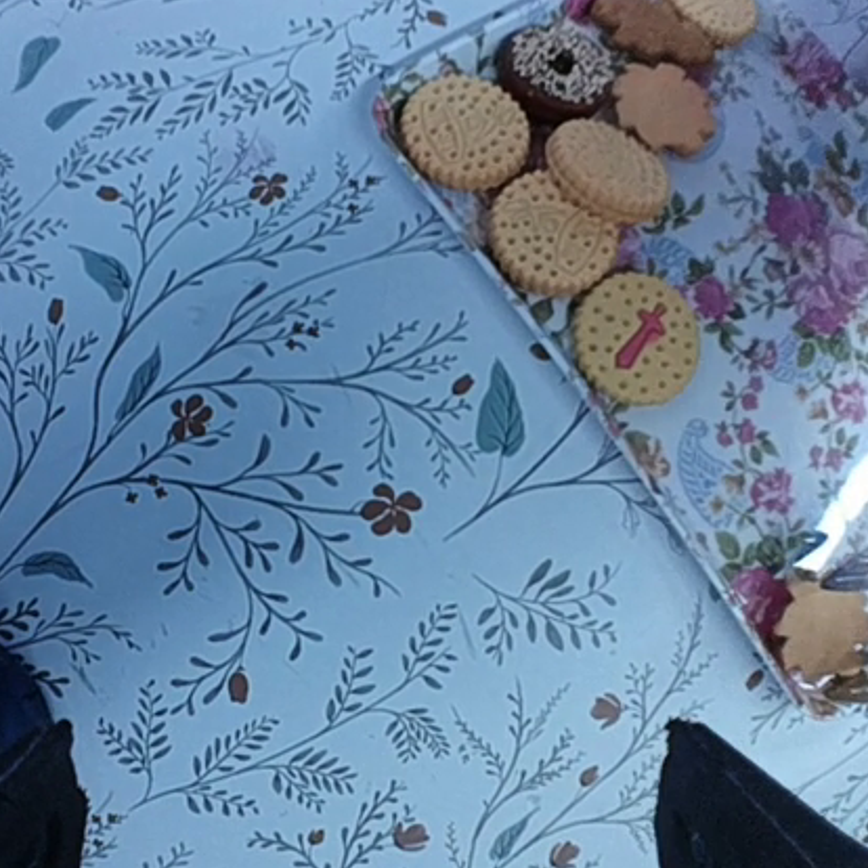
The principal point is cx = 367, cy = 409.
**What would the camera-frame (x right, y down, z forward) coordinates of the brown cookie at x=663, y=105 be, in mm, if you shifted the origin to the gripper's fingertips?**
(116, -171, 153)

